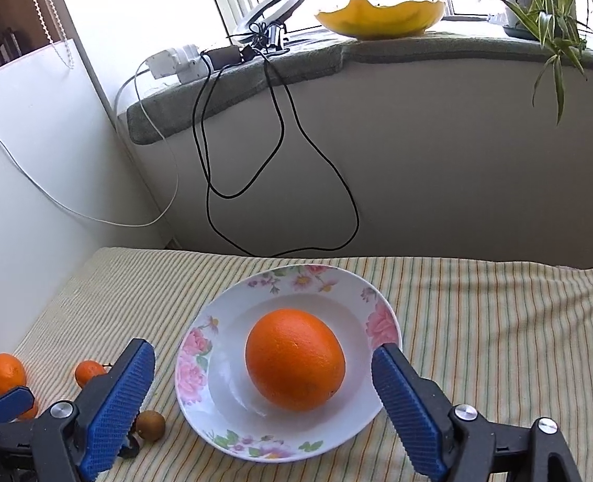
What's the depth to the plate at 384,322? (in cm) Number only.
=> 23.1
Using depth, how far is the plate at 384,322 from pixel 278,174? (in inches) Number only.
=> 13.4
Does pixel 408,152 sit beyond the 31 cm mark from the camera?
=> Yes.
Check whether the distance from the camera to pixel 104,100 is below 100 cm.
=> Yes.
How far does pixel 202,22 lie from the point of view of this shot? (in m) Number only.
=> 0.873
